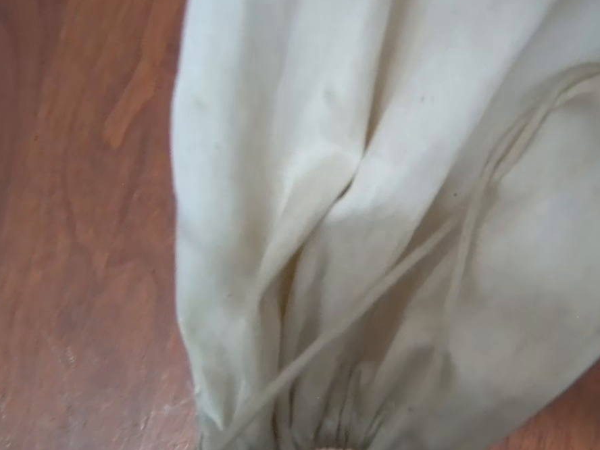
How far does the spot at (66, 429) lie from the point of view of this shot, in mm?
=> 165 millimetres from the camera.
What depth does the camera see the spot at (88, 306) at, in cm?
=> 16.5 centimetres.
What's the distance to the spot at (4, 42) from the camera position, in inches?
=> Looks like 6.9 inches.
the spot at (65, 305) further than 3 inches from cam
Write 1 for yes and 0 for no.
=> 1
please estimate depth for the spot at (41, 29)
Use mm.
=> That's 171 millimetres.
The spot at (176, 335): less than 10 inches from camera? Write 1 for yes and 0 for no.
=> 1
